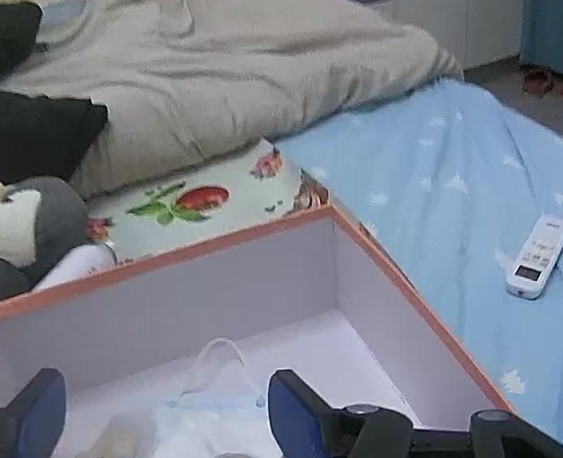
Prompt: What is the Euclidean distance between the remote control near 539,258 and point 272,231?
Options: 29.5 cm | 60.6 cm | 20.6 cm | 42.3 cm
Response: 29.5 cm

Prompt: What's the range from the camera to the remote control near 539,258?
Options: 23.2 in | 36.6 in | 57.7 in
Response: 23.2 in

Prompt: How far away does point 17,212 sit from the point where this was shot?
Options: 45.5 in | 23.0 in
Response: 23.0 in

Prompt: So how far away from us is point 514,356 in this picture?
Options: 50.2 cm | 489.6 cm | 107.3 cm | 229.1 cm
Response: 50.2 cm

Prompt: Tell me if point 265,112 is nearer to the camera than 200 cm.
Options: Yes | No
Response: Yes

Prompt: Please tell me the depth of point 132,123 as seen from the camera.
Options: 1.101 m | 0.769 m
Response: 0.769 m

